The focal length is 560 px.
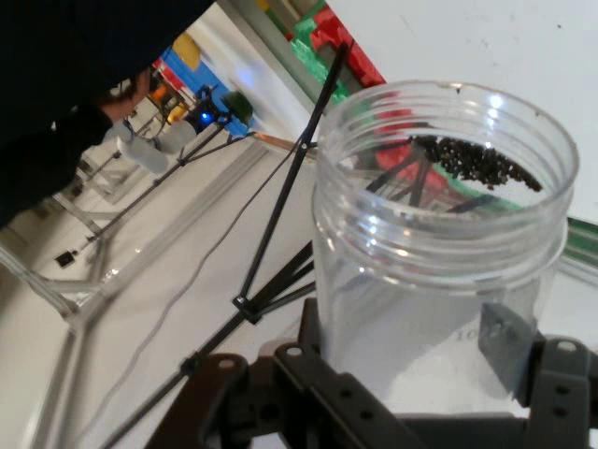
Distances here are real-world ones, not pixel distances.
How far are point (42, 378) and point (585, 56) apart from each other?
8.665 feet

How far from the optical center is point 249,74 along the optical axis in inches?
62.01

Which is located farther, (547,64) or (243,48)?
(243,48)

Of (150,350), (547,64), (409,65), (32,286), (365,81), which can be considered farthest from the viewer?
(32,286)

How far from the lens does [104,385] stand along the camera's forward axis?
2161 millimetres

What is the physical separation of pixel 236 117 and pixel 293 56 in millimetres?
767

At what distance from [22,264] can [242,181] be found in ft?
3.924

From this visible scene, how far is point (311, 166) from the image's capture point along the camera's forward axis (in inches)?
85.70

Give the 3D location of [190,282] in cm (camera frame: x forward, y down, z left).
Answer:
(238.3, 23.8, 45.8)

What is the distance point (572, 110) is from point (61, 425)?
86.07 inches

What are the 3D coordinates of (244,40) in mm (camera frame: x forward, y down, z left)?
(1305, -425, 125)

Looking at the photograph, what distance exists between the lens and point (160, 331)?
2190 millimetres

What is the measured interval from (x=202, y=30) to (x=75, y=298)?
208.7 centimetres

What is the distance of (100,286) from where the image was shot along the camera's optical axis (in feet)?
10.130

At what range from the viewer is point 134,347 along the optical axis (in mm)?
2262

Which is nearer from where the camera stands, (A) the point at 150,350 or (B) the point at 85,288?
(A) the point at 150,350

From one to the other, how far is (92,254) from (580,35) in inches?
155.11

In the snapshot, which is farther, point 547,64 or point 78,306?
point 78,306

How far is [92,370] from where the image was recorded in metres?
2.377

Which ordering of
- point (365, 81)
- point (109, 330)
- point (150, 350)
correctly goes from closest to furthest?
point (365, 81), point (150, 350), point (109, 330)

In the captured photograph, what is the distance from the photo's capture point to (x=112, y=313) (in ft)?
9.358

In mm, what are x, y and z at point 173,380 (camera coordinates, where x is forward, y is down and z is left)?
(1029, 280, 227)

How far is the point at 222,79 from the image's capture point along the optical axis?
2001 mm
